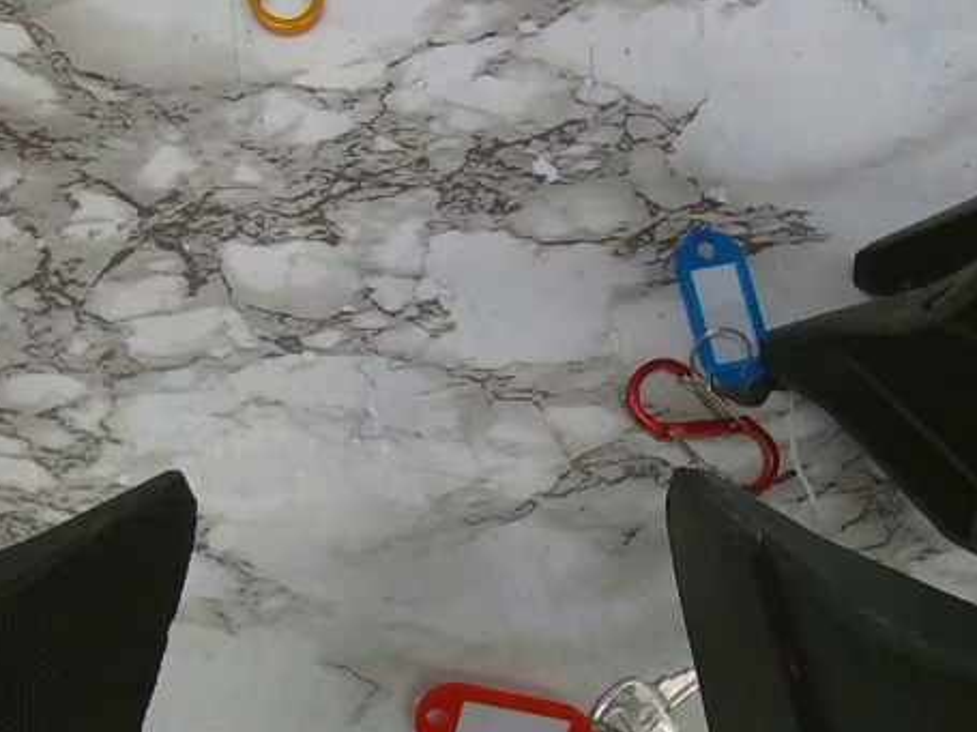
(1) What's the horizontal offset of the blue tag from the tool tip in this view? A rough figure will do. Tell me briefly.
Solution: The off-center distance of the blue tag from the gripper centerline is 0.08 meters right.
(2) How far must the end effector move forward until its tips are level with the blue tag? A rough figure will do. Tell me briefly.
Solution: The approach depth from the fingertips to the blue tag is about 0.10 meters.
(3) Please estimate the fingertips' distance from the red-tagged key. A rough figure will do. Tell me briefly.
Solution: The distance separating the red-tagged key from the fingertips is 0.11 meters.
